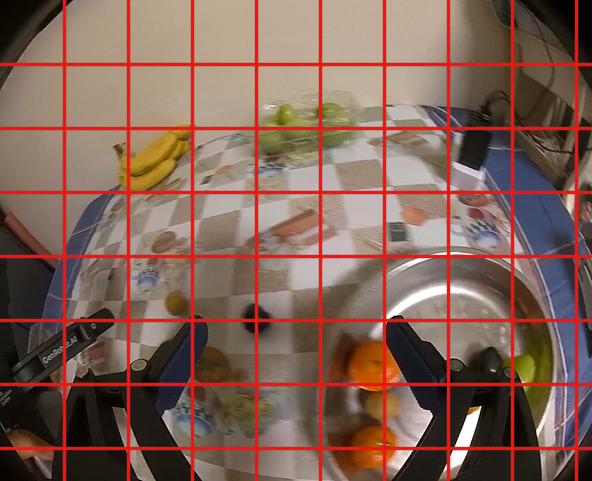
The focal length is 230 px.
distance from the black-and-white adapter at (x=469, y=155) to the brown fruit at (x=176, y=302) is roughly 39.6 cm
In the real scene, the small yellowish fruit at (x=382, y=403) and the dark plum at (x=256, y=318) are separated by 12.9 cm, point to point.
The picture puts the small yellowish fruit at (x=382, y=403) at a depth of 13.3 cm.
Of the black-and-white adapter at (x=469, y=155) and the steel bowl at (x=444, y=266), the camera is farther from the black-and-white adapter.
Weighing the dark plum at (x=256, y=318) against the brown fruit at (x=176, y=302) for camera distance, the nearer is the dark plum.
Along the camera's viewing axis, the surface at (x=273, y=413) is 16.4 cm out.
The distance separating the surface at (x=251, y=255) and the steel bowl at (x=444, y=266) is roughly 20.2 cm.
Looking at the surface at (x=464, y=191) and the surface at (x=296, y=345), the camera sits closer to the surface at (x=296, y=345).
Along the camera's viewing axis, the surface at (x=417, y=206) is 23.9 cm out.
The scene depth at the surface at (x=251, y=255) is 25.6 cm.
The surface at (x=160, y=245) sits 30.7 cm from the camera.
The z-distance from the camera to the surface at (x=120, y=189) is 49.3 cm.
